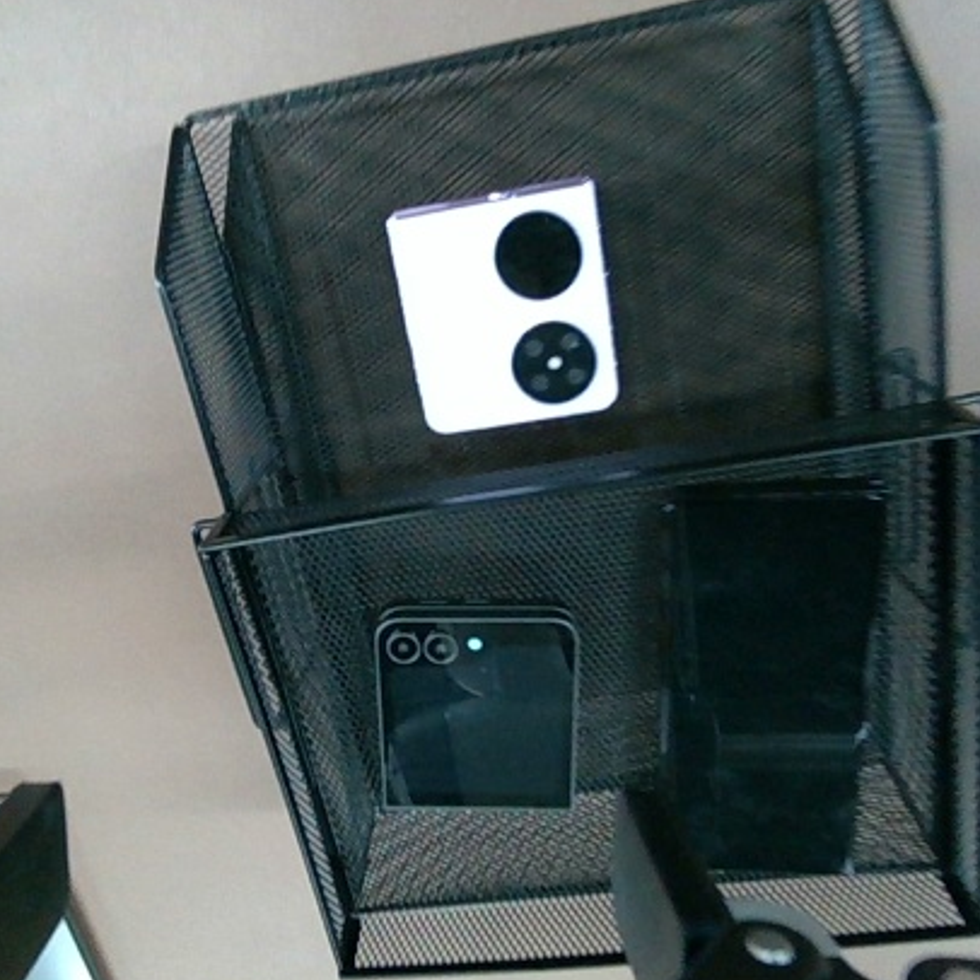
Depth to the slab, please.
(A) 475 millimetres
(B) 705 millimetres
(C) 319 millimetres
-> (C) 319 millimetres
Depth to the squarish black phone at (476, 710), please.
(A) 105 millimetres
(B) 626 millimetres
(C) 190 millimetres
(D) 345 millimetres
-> (D) 345 millimetres
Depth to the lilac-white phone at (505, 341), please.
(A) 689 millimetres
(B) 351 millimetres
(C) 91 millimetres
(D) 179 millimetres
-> (B) 351 millimetres
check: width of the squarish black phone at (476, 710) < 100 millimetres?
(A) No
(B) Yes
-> (B) Yes
